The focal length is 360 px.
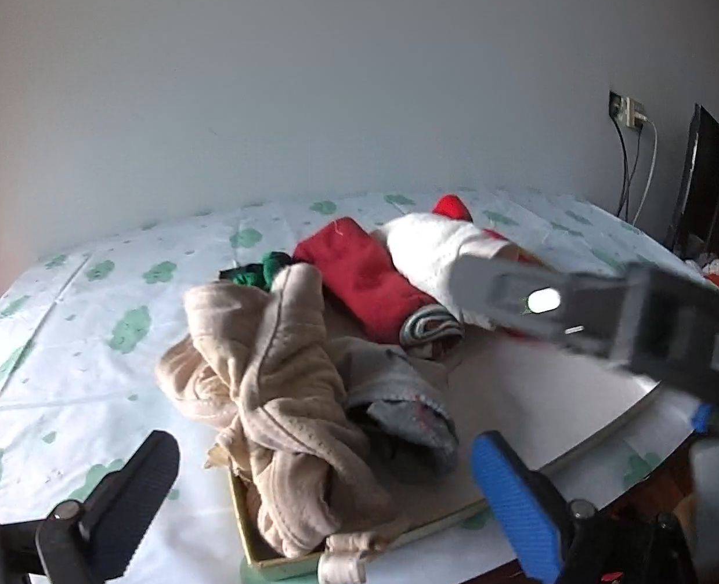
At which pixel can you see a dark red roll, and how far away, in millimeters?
(368, 279), 267 millimeters

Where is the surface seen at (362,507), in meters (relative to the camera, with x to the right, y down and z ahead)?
(0.003, 0.082, 0.119)

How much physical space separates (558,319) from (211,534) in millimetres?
176

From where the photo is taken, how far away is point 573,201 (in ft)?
2.21

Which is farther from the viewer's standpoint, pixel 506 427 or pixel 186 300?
pixel 506 427

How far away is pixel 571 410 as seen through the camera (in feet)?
0.68

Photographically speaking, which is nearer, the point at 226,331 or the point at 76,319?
the point at 226,331

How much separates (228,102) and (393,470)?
555mm

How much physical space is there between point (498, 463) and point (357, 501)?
59 mm

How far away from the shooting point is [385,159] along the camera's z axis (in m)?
0.60

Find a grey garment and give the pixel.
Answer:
(409, 424)

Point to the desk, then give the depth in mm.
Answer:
(44, 390), 206 mm

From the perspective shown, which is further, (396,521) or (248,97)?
(248,97)

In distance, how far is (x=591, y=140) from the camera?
673mm

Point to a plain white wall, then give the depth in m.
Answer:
[276,82], 0.488 m

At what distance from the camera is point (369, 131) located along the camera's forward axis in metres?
0.57

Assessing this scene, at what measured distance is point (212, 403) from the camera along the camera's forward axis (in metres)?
0.14

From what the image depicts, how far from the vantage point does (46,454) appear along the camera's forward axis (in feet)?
0.51

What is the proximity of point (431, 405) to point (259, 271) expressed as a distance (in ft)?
0.55

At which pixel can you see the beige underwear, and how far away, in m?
(276, 401), 0.129 m

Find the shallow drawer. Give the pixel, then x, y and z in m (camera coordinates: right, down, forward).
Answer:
(537, 390), at (0.128, 0.066, 0.225)

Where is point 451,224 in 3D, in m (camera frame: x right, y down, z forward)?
(0.067, -0.050, 0.251)

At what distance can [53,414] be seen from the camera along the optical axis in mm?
186
